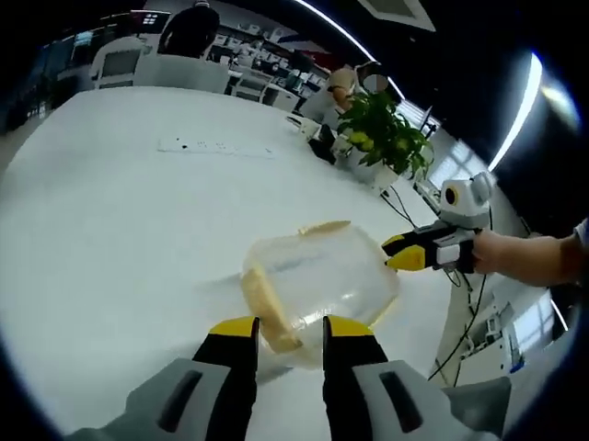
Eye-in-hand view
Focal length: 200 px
Along the camera's viewing axis, the spot at pixel (169, 141) is 298 mm out.
Looking at the spot at pixel (319, 197) and the spot at pixel (247, 70), the camera sits closer to the spot at pixel (319, 197).
Comparing the spot at pixel (132, 195) and the spot at pixel (291, 203), the more distant object is the spot at pixel (291, 203).
The depth of the spot at pixel (421, 139) is 483 mm.
Taking depth into account, the spot at pixel (132, 195) and the spot at pixel (421, 139) are 744 mm apart.
The estimated distance from the spot at pixel (169, 141) to the spot at pixel (247, 70) is 2765 mm.
The distance from the camera to the spot at pixel (231, 185) is 299 mm.
The actual distance between the spot at pixel (319, 197) and the spot at pixel (291, 203) is close to 93 mm.
